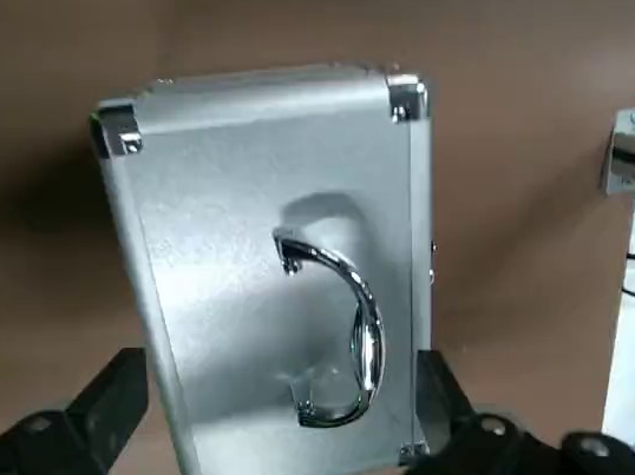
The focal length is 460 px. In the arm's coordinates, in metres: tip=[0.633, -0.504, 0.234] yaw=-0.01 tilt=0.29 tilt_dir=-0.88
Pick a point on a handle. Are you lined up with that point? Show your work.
Handle: pixel (370, 351)
Going straight down, the gripper lands at: (265, 258)
Offset right in the image ~ 0.049 m
Offset up in the image ~ -0.047 m
Image right, in the arm's axes = (cos(yaw), sin(yaw)) = (cos(-0.01), sin(-0.01)) = (1.000, -0.010)
Image up, in the arm's axes = (-sin(yaw), cos(yaw)) = (0.010, 1.000)
Move = offset right * image right + offset up * image up = 0.049 * (1.000, -0.010) + (-0.047) * (0.010, 1.000) = (0.049, -0.047) m
Goal = tip + move = (0.633, -0.504) + (0.049, -0.047) = (0.682, -0.551) m
Distance to move = sqrt(0.049**2 + (-0.047)**2) = 0.068 m
Lined up (within 0.02 m)? 0.068 >= 0.02, so no
